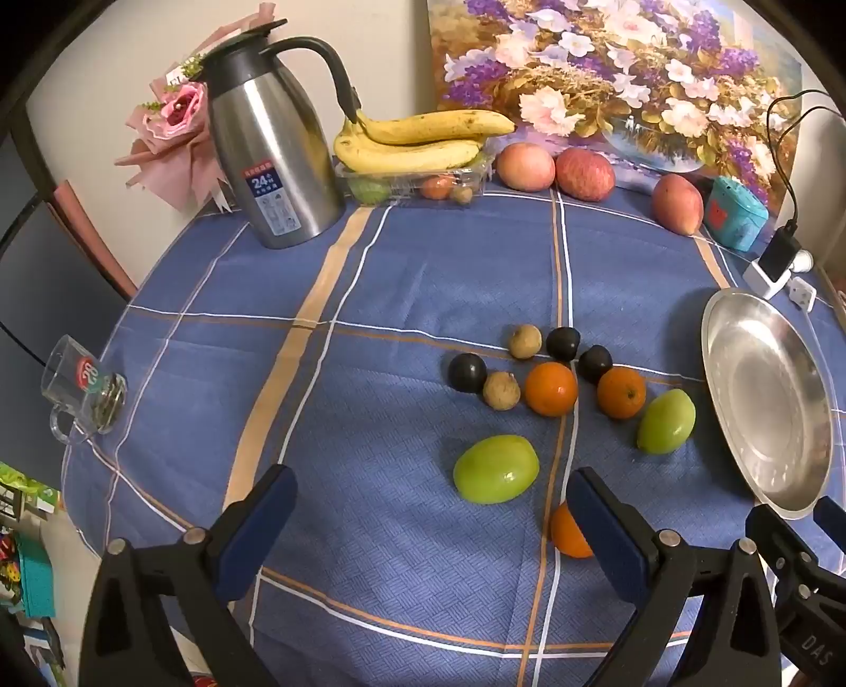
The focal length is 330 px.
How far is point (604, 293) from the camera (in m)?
0.26
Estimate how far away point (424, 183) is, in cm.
32.2
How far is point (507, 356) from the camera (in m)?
0.24
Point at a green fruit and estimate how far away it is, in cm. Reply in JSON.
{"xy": [497, 468], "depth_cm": 16.8}
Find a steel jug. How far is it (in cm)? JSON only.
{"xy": [274, 158], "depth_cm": 25.0}
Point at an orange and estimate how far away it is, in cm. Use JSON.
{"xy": [550, 387], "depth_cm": 19.4}
